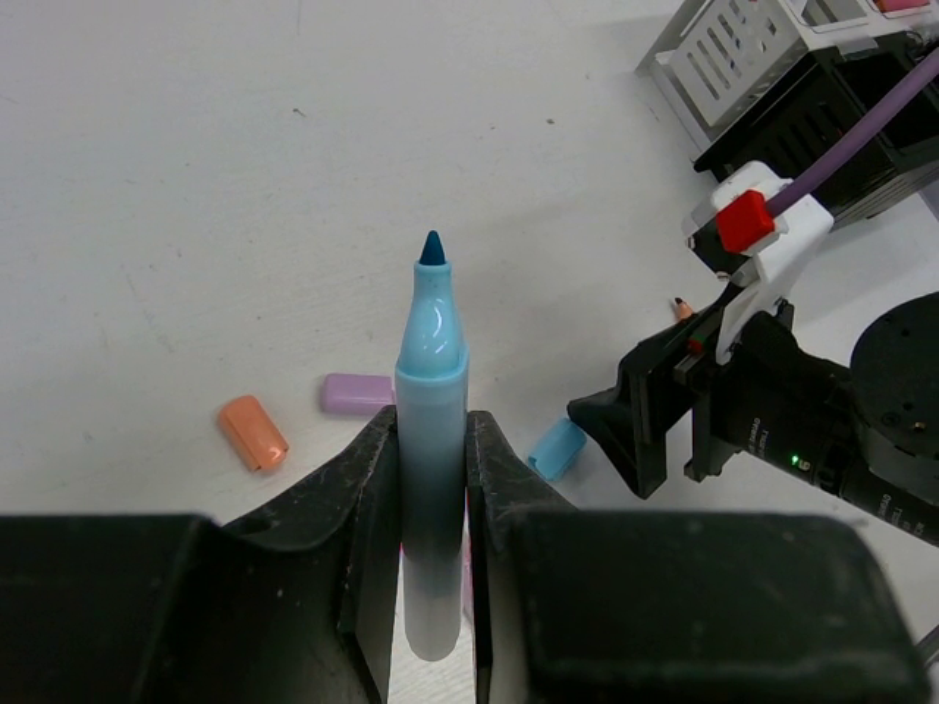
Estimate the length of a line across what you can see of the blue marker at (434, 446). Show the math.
Physical size: about 1.4 cm
Edge pixels: (399, 446), (464, 446)
Size in pixels = 464 - 399 = 65 px
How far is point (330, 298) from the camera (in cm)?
37.5
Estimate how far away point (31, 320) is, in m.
0.319
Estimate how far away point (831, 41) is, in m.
0.408
